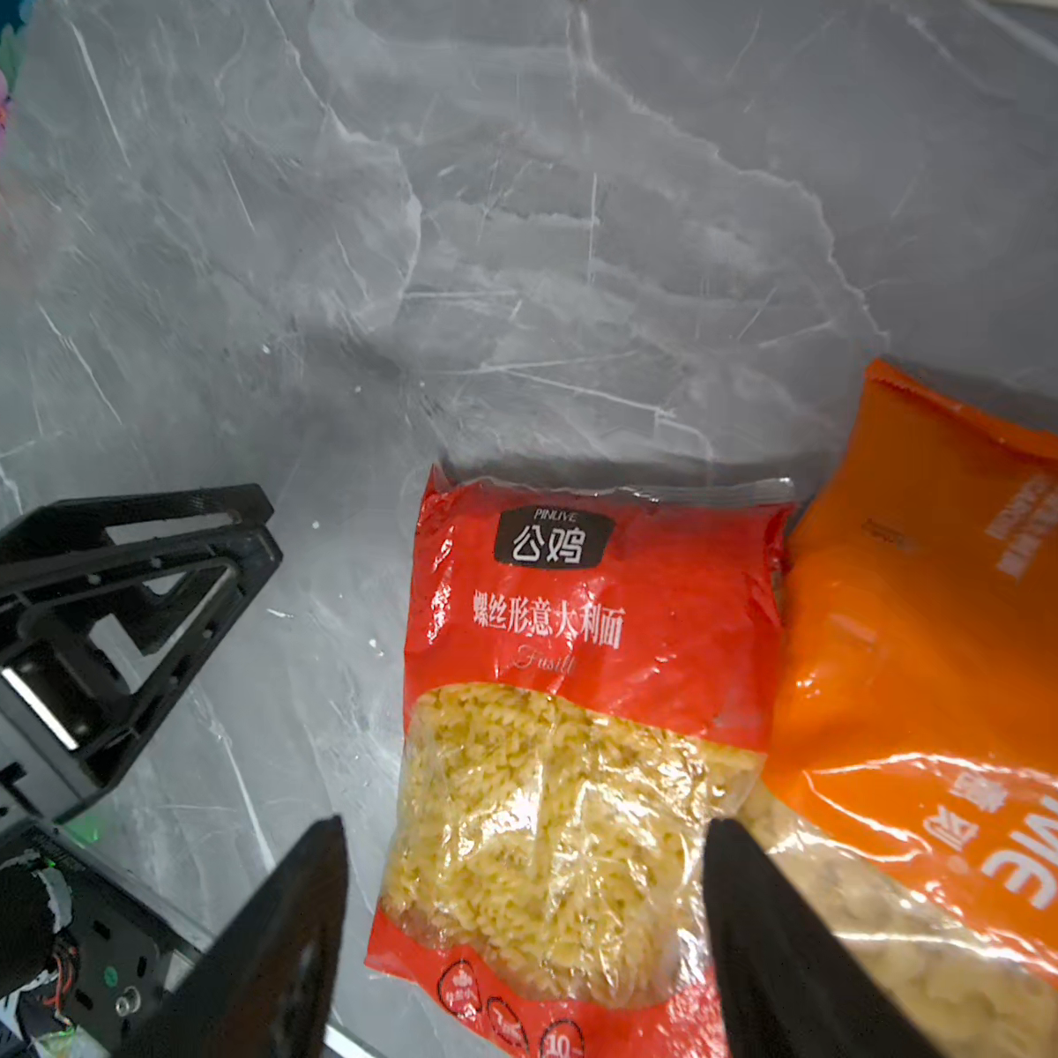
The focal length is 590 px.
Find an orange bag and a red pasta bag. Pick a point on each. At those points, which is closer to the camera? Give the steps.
Orange bag: at (1054, 718), depth ≈ 16.5 cm
Red pasta bag: at (595, 614), depth ≈ 21.7 cm
Compare the depths: 16.5 < 21.7
Answer: orange bag
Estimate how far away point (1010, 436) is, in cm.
19.6
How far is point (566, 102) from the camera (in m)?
0.298
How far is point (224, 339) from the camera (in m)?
0.367
